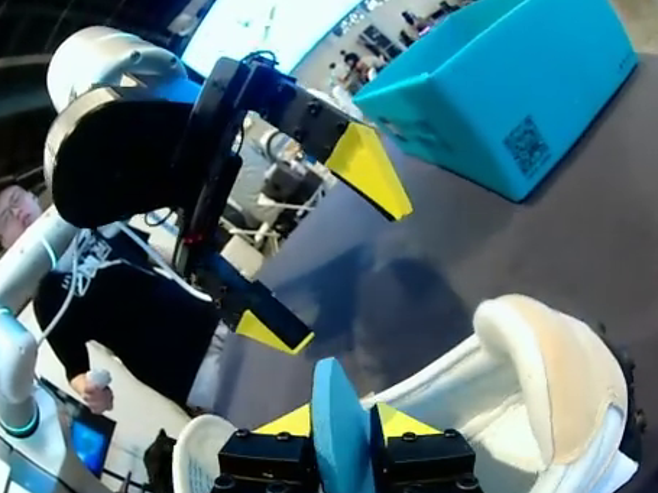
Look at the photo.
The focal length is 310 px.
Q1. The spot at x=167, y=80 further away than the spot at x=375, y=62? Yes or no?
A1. no

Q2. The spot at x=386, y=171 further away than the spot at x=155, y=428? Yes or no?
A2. no

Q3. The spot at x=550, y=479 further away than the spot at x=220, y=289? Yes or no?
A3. no

